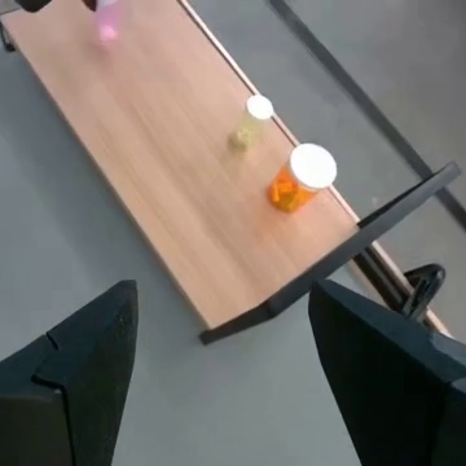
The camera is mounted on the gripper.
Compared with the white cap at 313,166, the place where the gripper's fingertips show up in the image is lower.
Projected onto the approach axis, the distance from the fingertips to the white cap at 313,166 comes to 0.275 m.
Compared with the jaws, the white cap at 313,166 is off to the right.
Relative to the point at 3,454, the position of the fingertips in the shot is higher.
